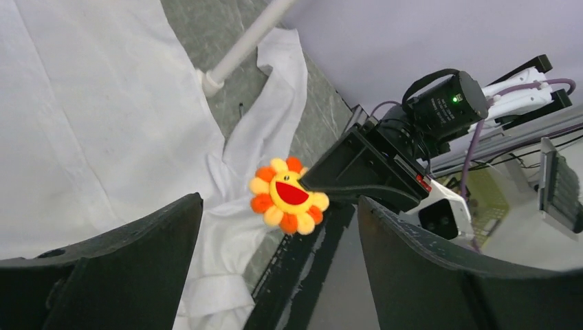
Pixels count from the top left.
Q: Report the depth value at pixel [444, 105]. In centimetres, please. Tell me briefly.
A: From the viewpoint of this photo, pixel [444, 105] is 30.2 cm away.
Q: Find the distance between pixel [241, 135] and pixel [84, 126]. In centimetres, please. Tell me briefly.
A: Pixel [241, 135] and pixel [84, 126] are 23.6 cm apart.
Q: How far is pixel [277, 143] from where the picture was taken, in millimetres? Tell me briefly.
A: The distance from the camera to pixel [277, 143] is 611 mm.
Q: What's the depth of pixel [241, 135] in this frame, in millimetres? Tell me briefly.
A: From the viewpoint of this photo, pixel [241, 135] is 534 mm away.
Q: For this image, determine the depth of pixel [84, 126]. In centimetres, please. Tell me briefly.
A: Along the camera's viewing axis, pixel [84, 126] is 38.4 cm out.
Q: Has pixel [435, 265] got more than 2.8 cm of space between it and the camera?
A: yes
